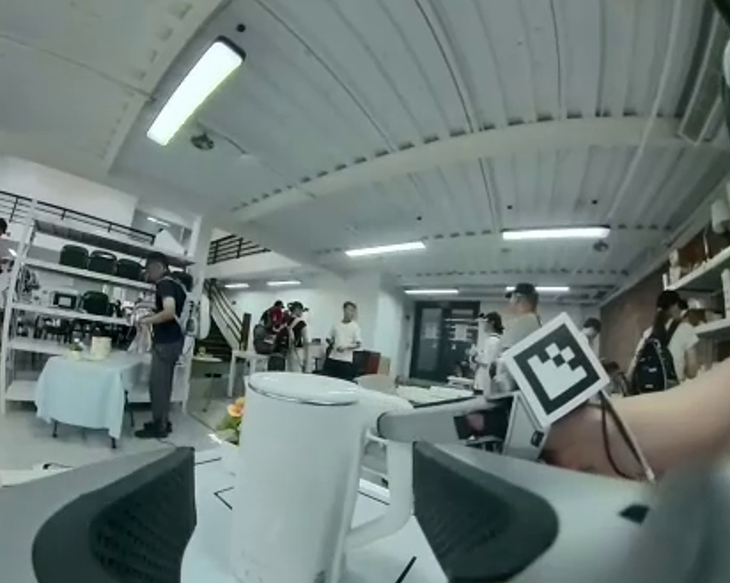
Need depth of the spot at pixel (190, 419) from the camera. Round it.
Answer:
2.2 m
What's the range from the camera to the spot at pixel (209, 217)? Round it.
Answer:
3.3 m
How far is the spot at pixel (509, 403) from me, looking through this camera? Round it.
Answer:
0.2 m
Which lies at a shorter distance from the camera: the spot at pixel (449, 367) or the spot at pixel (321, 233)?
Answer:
The spot at pixel (321, 233)
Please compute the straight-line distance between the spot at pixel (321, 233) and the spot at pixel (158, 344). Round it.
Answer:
3.1 m
